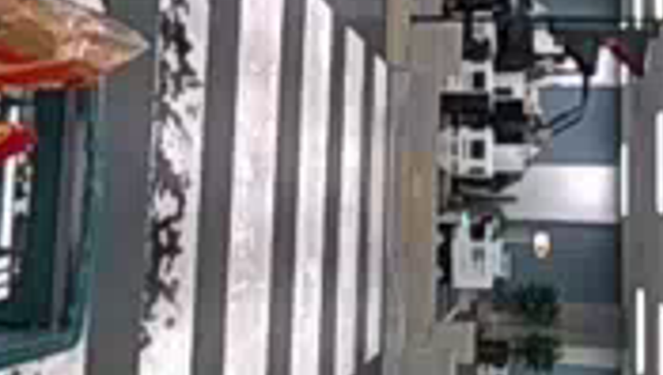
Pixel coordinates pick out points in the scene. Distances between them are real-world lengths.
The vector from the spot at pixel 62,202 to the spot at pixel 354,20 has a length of 16.4 ft.
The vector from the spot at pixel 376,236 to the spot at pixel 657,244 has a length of 19.0 ft.
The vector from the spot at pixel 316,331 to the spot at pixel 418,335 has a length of 9.4 ft.
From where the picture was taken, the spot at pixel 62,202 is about 1.6 ft away.
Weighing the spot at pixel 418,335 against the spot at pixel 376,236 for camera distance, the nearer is the spot at pixel 376,236.
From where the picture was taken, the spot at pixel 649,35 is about 20.4 ft away.
